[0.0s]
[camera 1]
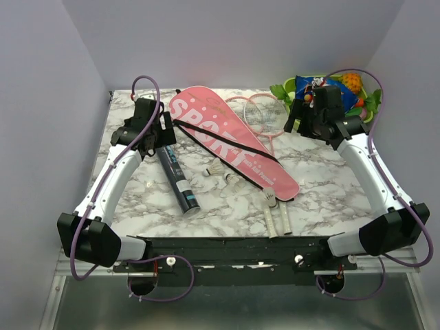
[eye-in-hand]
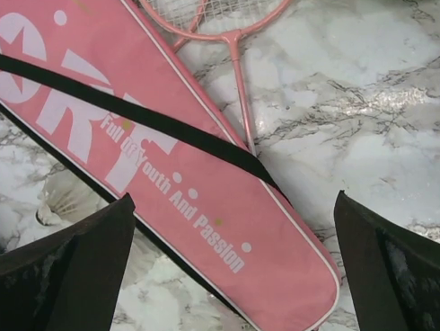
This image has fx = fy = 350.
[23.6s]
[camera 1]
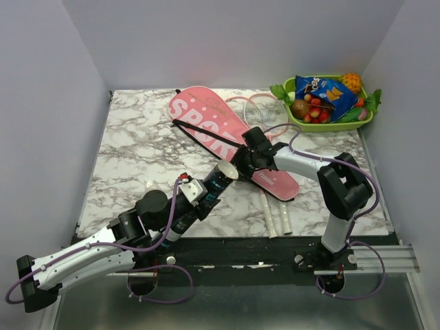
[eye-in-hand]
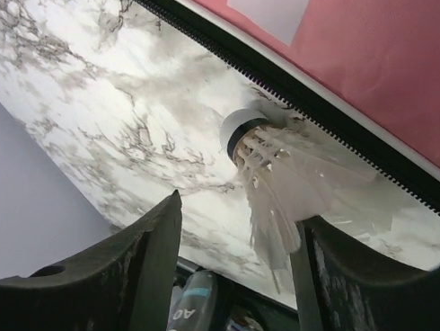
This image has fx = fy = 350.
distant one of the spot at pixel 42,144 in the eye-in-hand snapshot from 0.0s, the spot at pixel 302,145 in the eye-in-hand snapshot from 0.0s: The spot at pixel 42,144 in the eye-in-hand snapshot from 0.0s.
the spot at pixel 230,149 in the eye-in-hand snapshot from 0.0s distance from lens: 349 millimeters.
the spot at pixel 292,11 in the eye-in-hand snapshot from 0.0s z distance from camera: 350 millimeters.
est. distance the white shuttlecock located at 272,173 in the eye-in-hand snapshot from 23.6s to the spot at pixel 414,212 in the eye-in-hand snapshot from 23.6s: 70 millimeters.
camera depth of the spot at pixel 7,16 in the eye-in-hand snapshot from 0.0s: 425 millimeters.
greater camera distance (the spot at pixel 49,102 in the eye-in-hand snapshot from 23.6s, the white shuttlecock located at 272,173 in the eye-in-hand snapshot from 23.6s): The spot at pixel 49,102 in the eye-in-hand snapshot from 23.6s.
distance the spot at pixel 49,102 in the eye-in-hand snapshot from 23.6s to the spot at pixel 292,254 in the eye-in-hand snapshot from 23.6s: 354 millimeters.
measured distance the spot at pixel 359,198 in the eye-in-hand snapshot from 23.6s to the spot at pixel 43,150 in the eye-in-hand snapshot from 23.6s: 588 millimeters.
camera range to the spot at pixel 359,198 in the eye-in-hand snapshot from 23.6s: 163 millimeters.
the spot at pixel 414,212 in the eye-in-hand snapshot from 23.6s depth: 150 millimeters.
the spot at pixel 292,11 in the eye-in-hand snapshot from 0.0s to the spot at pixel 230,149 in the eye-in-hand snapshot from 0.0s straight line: 155 millimeters.
